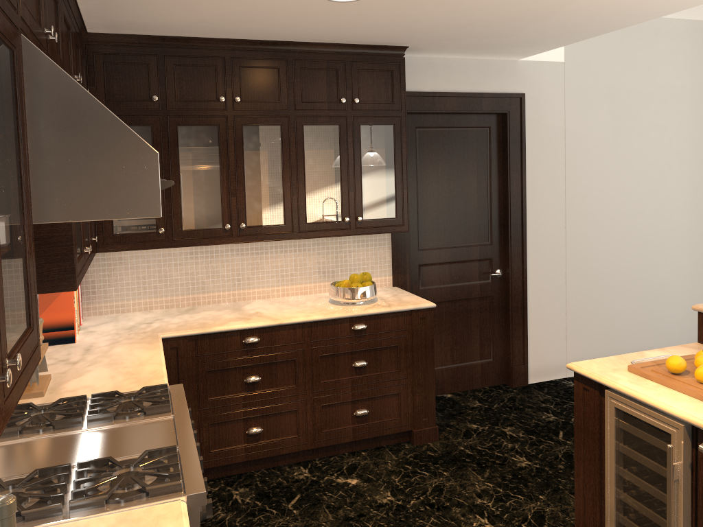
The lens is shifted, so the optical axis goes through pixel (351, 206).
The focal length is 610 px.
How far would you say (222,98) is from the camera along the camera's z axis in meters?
3.67

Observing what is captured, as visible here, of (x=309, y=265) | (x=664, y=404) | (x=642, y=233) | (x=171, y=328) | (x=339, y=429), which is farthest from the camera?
(x=642, y=233)

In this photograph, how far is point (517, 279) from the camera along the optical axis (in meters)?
4.81

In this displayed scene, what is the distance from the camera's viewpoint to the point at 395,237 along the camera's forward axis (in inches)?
174

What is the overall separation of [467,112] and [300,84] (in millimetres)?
1424

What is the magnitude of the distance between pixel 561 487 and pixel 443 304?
1.65 m

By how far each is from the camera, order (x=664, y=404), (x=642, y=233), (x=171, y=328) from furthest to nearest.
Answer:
(x=642, y=233)
(x=171, y=328)
(x=664, y=404)

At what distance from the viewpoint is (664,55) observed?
5.21m

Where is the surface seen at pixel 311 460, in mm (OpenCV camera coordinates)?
(-247, 1563, 3720)

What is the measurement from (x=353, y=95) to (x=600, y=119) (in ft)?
7.52

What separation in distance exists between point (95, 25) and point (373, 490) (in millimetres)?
2957

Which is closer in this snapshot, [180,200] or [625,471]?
[625,471]

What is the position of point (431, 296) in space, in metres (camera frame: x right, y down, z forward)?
(0.62, 0.69, 4.66)

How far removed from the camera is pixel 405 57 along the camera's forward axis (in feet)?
14.5

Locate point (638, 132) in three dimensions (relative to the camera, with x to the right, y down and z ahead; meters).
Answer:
(2.44, -0.63, 5.15)

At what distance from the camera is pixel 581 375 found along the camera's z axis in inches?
103

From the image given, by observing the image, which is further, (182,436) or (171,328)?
(171,328)

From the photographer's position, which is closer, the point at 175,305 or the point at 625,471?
the point at 625,471

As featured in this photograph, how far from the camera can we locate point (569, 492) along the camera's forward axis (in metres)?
3.28

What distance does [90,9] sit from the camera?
2952mm

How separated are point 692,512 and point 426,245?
8.86 feet

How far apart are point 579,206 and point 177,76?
3.31 m

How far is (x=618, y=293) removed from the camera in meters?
5.17
